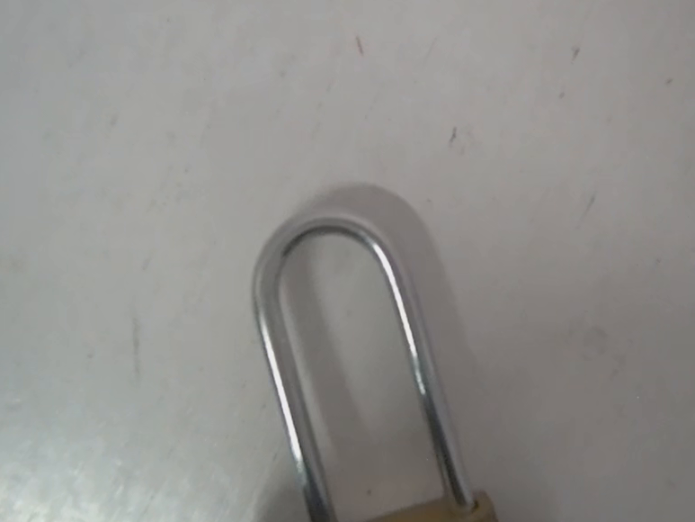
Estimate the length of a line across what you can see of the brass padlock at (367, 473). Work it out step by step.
True size ≈ 2.5 cm
Edges: (302, 491), (455, 449)
Apparent size = √((455 - 302)² + (491 - 449)²) = 159 px
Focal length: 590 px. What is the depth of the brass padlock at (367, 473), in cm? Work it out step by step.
Distance = focal length · true size / apparent size = 590 · 2.5 / 159 = 9.3 cm
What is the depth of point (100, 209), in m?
0.10
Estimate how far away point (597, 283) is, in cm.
9.8
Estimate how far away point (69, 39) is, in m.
0.09
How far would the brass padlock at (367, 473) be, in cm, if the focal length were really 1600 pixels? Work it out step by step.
Distance = focal length · true size / apparent size = 1600 · 2.5 / 159 = 25.2 cm
